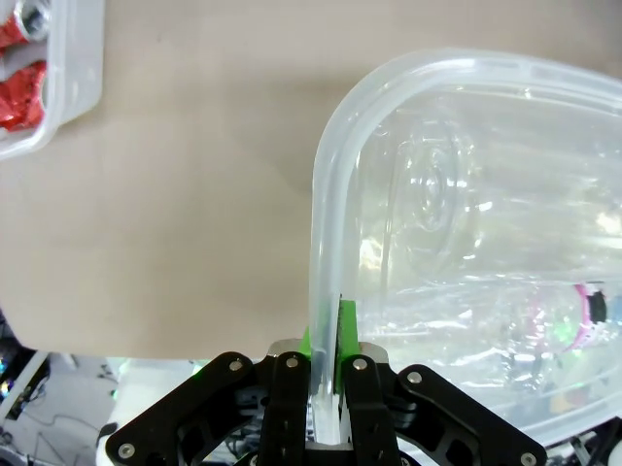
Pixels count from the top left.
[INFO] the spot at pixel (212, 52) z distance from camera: 25.3 cm.
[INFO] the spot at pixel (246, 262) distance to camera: 33.2 cm.
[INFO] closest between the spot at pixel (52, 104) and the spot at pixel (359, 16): The spot at pixel (52, 104).
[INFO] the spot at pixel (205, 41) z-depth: 24.9 cm.
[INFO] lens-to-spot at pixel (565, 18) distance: 23.3 cm.
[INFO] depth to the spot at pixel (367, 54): 25.8 cm.
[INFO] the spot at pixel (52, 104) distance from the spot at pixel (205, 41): 13.4 cm.
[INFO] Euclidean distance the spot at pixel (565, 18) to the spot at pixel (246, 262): 41.0 cm.
